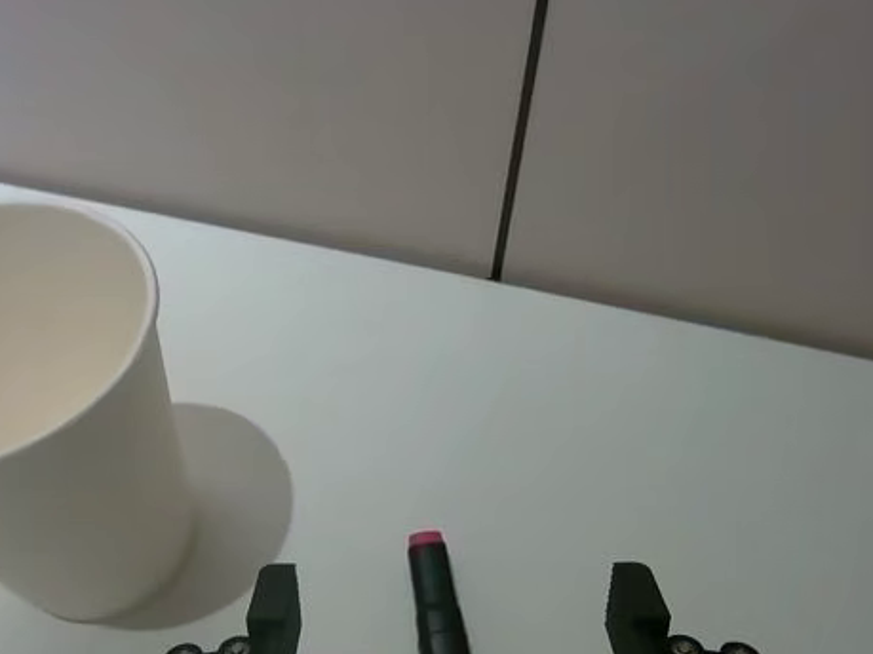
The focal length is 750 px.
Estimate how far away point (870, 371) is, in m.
0.33
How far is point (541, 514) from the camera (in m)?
0.28
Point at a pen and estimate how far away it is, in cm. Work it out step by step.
Location: (442, 639)
Edge pixels: (419, 641), (466, 632)
Apparent span = √((466 - 419)² + (641 - 632)²) = 48 px
Actual span ≈ 1.5 cm
Depth = focal length · actual span / apparent span = 750 · 1.5 / 48 = 23.4 cm
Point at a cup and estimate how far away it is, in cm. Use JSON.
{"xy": [4, 411], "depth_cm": 22.1}
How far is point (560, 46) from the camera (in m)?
0.26
